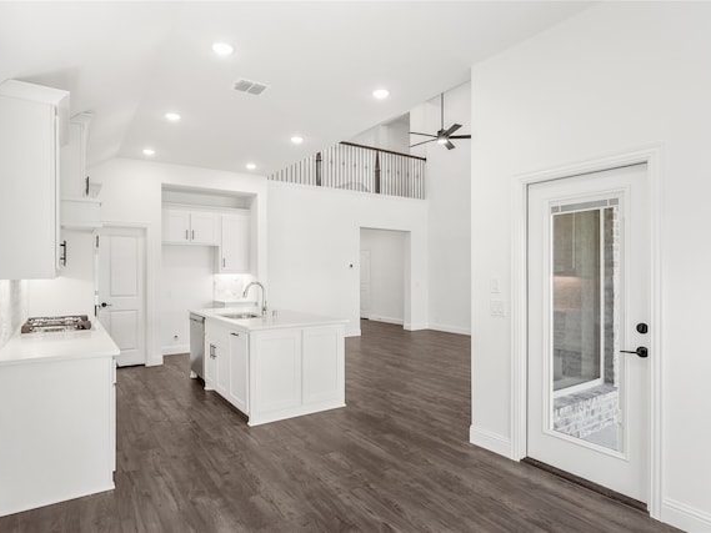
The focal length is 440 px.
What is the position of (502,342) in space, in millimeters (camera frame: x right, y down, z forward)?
(1133, 588, 3439)

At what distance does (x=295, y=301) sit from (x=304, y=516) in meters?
6.10

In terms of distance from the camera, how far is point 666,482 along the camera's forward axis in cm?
252

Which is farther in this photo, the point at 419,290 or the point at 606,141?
the point at 419,290

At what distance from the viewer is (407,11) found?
2807 mm

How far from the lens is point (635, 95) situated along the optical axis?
270cm

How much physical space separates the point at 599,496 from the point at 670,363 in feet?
3.12

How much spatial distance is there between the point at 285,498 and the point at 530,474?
1.68m

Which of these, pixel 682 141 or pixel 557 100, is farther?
pixel 557 100

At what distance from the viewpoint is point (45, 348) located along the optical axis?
2.90 meters

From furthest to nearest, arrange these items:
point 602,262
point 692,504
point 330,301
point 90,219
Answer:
1. point 330,301
2. point 90,219
3. point 602,262
4. point 692,504

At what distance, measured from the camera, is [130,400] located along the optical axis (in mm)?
4744

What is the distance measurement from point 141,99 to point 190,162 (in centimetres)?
251

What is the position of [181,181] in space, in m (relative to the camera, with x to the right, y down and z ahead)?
(-2.72, -1.33, 6.79)

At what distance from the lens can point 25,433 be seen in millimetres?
2606

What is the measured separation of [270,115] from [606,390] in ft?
12.9

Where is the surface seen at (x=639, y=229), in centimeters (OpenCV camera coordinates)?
(172, -23, 274)

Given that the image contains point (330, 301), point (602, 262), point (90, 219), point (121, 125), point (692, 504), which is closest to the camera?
point (692, 504)

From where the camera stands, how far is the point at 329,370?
14.9ft

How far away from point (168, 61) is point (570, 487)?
422 centimetres

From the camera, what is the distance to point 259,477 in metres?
3.03

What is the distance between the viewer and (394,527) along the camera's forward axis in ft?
8.03
